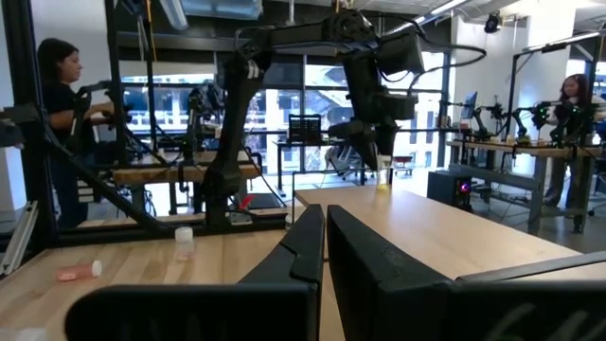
Tell me the distance from the camera to pixel column 421, row 163. Tell me briefly.

It's about 4.94 m away.

How far away does pixel column 491, row 216 sit from the point where this was shot? Tell me briefly.

Roughly 3.20 m.

How far is pixel column 534, row 326 from pixel column 491, row 216? Tell me briefly.

Estimated: 3.76 m.

What's the range from the camera to pixel column 14, row 179? Tell me briefly.

About 3.32 m from the camera.

What is the depth value of pixel column 292, row 107? Tell me briefly.

Looks like 4.68 m.

Tell me how far it is between pixel column 292, row 107 and pixel column 421, row 163. Tell me briefly.

Best guess: 2.26 m.

